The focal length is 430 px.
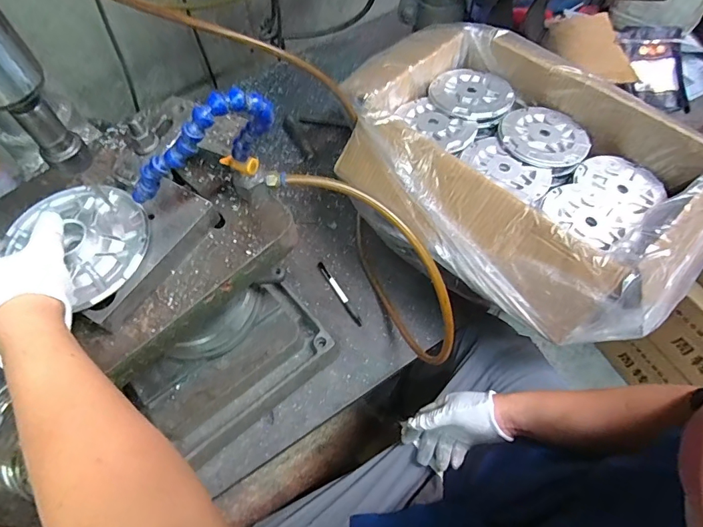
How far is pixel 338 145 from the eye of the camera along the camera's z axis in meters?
0.951

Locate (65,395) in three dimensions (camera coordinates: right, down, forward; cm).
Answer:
(-18.6, 8.6, 27.7)

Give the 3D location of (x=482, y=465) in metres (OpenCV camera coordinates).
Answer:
(0.161, 0.249, 0.516)

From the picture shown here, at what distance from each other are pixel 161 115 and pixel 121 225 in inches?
5.04

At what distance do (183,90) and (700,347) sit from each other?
1423 mm

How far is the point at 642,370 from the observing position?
117.7cm

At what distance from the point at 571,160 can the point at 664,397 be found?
362mm

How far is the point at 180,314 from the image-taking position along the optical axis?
39.8 centimetres

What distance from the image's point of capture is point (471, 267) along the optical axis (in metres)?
0.591

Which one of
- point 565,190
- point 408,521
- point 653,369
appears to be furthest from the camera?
point 653,369

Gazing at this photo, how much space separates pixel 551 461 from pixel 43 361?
0.462 meters

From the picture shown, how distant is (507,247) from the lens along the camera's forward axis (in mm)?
566

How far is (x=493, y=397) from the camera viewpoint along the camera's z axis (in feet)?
1.803

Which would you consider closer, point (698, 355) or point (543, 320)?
point (543, 320)

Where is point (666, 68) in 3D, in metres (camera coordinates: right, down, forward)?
(0.646, -0.397, 0.916)

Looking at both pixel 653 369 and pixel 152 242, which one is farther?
pixel 653 369

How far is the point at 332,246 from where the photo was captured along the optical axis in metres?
0.799

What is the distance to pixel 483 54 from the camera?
2.486 ft

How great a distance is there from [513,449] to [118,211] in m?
0.516

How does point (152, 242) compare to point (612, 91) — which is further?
point (612, 91)

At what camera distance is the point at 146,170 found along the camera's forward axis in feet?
1.124

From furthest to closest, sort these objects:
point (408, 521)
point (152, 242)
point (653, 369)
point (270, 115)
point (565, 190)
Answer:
point (653, 369) → point (565, 190) → point (408, 521) → point (152, 242) → point (270, 115)

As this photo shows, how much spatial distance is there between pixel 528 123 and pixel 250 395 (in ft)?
1.984
